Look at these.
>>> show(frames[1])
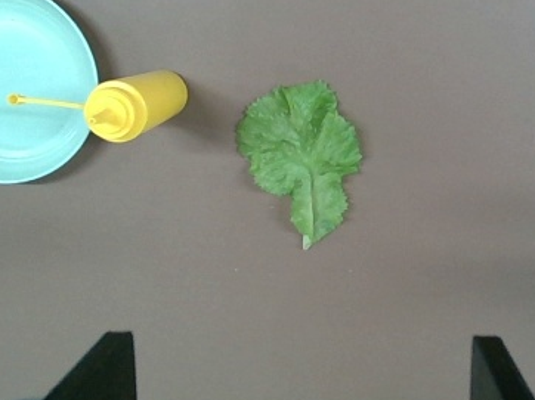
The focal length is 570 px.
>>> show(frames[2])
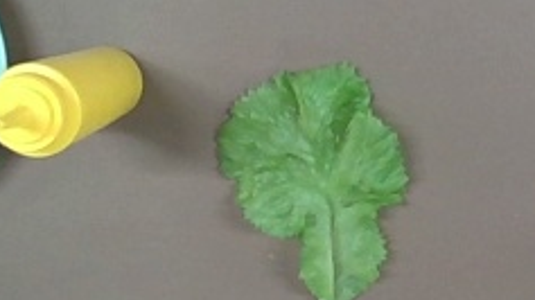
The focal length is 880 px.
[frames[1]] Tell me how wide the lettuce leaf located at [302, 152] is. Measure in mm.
112
